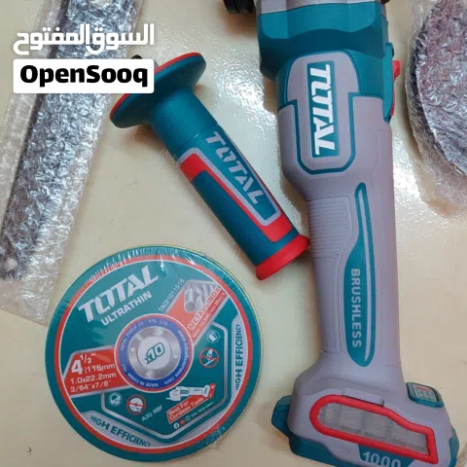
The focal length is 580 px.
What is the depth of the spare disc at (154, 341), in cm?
32.1
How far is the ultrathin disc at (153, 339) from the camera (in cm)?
32.1
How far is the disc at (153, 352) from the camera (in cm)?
32.1
